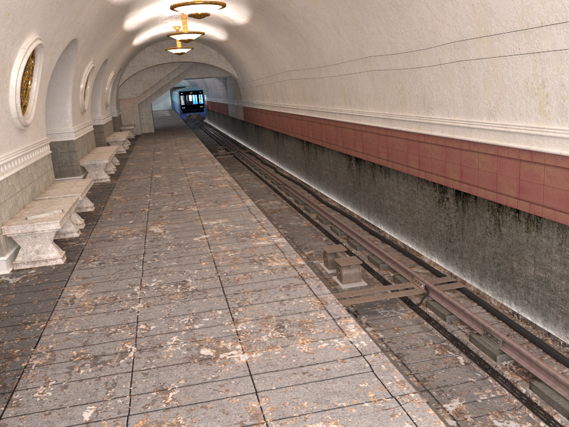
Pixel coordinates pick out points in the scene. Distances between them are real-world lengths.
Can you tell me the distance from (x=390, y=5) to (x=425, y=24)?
766 mm

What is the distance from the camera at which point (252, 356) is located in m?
3.71

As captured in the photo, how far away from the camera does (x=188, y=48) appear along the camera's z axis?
1869cm

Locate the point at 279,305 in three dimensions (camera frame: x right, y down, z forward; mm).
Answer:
(-41, 777, 4551)

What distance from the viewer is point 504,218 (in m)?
6.42

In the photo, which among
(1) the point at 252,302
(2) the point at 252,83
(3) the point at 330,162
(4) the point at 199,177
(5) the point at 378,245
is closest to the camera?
(1) the point at 252,302

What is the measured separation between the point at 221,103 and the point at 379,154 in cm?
2578

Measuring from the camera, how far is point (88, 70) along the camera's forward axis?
12336 mm

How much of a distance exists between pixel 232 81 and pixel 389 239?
65.2 ft

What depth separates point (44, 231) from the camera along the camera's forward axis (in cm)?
600

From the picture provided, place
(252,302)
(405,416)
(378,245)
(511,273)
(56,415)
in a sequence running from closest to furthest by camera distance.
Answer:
(405,416) → (56,415) → (252,302) → (511,273) → (378,245)

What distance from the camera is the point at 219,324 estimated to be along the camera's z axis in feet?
14.0

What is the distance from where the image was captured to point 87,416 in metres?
3.14

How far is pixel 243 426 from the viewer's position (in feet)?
9.67

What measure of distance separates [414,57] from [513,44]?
88.5 inches

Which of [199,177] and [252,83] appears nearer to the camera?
[199,177]

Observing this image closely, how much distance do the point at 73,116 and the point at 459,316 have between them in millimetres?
8980

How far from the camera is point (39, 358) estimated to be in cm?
389

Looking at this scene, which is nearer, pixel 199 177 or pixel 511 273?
pixel 511 273

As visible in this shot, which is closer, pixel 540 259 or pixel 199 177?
pixel 540 259

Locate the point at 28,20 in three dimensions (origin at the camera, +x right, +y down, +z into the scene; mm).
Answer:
(-3033, -2284, 6413)

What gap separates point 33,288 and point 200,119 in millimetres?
41042

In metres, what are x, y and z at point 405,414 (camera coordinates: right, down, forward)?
(0.67, 1.11, 2.96)
